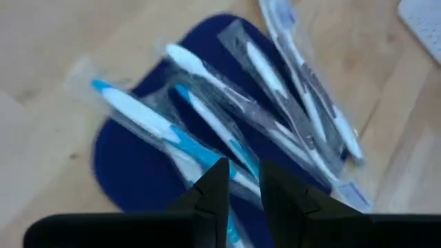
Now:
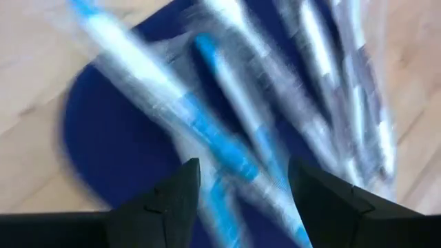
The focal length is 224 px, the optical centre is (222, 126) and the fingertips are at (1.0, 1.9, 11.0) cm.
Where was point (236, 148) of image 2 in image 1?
[215, 155]
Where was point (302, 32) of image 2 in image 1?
[252, 64]
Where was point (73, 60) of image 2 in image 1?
[92, 116]
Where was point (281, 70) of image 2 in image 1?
[239, 95]
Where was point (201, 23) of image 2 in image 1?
[173, 76]
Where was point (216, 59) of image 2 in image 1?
[190, 97]
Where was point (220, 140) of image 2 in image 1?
[202, 152]
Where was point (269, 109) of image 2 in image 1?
[237, 124]
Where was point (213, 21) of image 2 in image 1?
[183, 73]
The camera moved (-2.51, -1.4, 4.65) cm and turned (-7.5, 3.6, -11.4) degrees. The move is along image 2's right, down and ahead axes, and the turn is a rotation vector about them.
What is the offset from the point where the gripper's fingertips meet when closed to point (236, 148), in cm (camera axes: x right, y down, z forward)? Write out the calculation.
Same point in image 1: (215, 155)
Lens distortion: small
Corrected for the turn = (215, 155) rotated by (7.5, -3.6, 11.4) degrees = (198, 122)
Parallax in x = 198 − 236 = -38 px
Pixels from centre = 198 − 222 = -24 px
Depth = (focal length × move right − pixels from centre × move ahead) ÷ parallax = (224 × (-2.51) − (-24) × 4.65) ÷ (-38) = (-562.24 − (-111.6)) ÷ (-38) = -450.64 ÷ (-38) = 11.9 cm
Right of the camera = (x − centre x) × depth ÷ focal length = (236 − 222) × 11.9 ÷ 224 = 0.7 cm
Down from the camera = (y − centre y) × depth ÷ focal length = (148 − 126) × 11.9 ÷ 224 = 1.2 cm
Offset = (right, down, depth) − fingertips = (0.7, 1.2, 11.9) − (1.0, 1.9, 11.0) = (-0.3, -0.7, 0.9) cm
Is that point where the fingertips would close? maybe
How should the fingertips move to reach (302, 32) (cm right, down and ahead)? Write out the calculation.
Same point in image 1: (252, 64)
Lens distortion: small
Corrected for the turn = (252, 64) rotated by (7.5, -3.6, 11.4) degrees = (254, 38)
Parallax in x = 254 − 302 = -48 px
Pixels from centre = 254 − 222 = 32 px
Depth = (focal length × move right − pixels from centre × move ahead) ÷ parallax = (224 × (-2.51) − 32 × 4.65) ÷ (-48) = (-562.24 − 148.8) ÷ (-48) = -711.04 ÷ (-48) = 14.8 cm
Right of the camera = (x − centre x) × depth ÷ focal length = (302 − 222) × 14.8 ÷ 224 = 5.3 cm
Down from the camera = (y − centre y) × depth ÷ focal length = (32 − 126) × 14.8 ÷ 224 = -6.2 cm
Offset = (right, down, depth) − fingertips = (5.3, -6.2, 14.8) − (1.0, 1.9, 11.0) = (4.3, -8.1, 3.8) cm
Is that point where the fingertips would close? no
